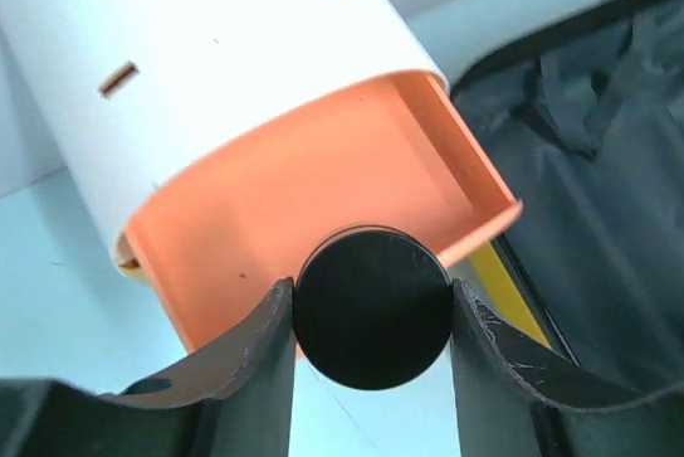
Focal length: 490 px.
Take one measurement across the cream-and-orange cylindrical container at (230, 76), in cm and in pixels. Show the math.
Actual span ≈ 19.5 cm
Edge pixels: (72, 174), (397, 15)
Span in pixels = √((397 − 72)² + (174 − 15)²) = 362 px
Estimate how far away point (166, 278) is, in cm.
26.1
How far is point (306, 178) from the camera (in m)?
0.292
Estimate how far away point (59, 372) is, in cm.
41.0
